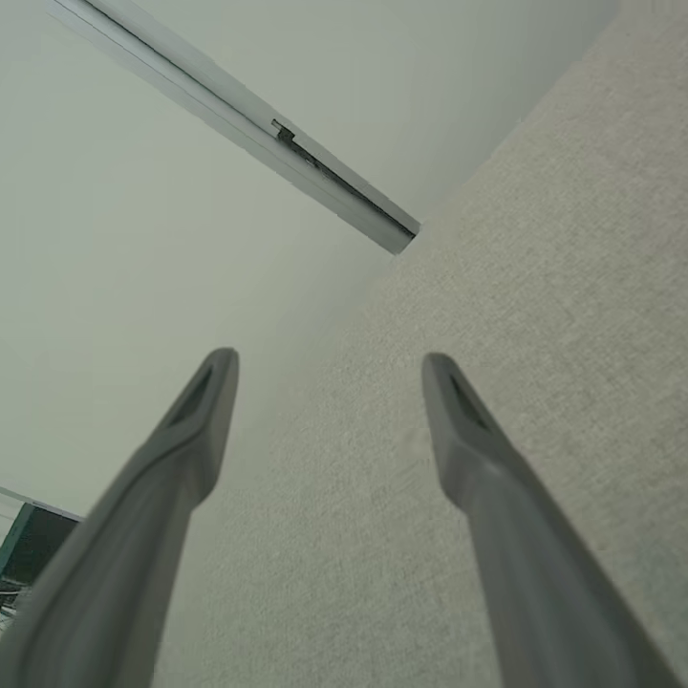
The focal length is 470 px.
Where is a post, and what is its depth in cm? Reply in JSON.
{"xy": [242, 115], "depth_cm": 62.0}
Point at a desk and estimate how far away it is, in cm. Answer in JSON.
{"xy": [680, 333], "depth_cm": 16.0}
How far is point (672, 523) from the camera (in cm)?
13.5
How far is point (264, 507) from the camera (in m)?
0.356
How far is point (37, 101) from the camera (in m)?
0.605
